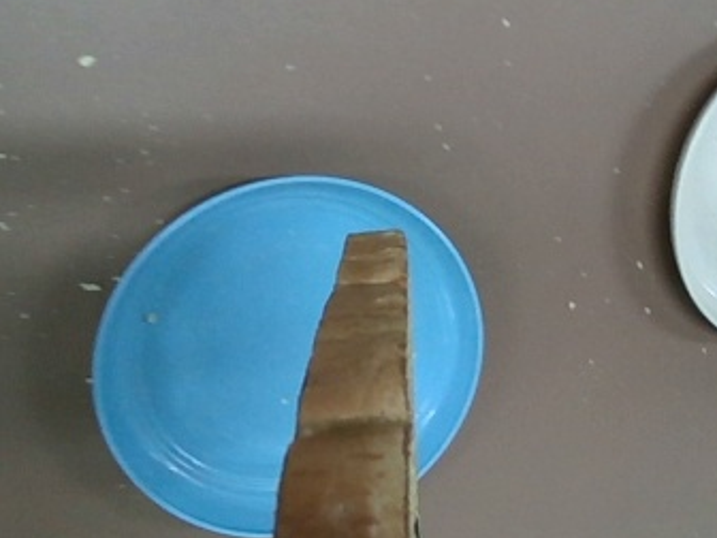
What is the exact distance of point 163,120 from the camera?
39.3 cm

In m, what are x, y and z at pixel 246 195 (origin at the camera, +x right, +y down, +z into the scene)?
(-0.053, -0.035, 0.398)

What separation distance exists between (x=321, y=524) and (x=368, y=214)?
313mm

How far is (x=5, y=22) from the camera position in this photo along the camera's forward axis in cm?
36.4

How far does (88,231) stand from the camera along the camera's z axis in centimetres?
39.9

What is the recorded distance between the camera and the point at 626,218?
1.559ft

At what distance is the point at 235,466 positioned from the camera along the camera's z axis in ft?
1.475

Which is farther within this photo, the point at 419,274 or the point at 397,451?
the point at 419,274

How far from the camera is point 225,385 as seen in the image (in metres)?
0.435

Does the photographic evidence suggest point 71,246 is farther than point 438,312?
No

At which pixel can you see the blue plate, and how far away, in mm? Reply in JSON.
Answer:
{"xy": [203, 368], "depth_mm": 429}

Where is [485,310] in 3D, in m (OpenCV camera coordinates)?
(0.073, 0.024, 0.469)

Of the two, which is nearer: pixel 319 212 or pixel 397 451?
pixel 397 451

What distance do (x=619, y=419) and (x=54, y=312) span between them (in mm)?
339

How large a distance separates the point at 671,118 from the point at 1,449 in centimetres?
39.8

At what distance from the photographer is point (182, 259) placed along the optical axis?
40.6 cm

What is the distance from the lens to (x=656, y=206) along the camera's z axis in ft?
1.565

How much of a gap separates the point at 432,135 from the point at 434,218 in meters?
0.045
